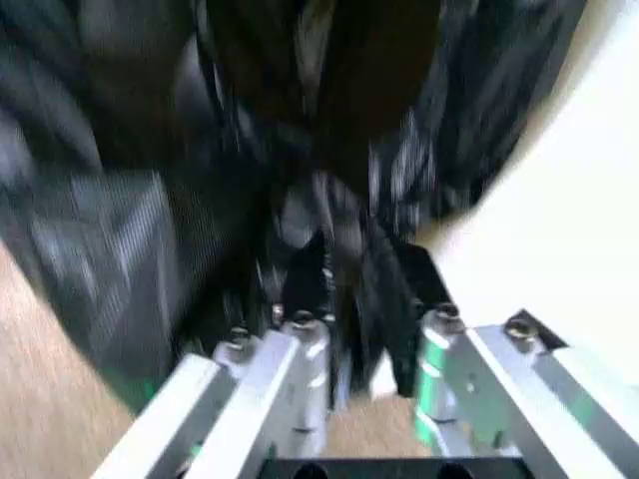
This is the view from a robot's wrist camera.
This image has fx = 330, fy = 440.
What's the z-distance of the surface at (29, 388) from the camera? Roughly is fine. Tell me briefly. The depth is 41 cm.
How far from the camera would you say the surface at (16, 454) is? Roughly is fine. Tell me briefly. 38 cm, roughly.
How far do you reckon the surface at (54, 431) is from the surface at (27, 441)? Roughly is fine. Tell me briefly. Close to 3 cm.
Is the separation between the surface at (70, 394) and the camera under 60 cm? Yes
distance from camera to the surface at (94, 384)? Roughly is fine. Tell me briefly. Looks like 42 cm.
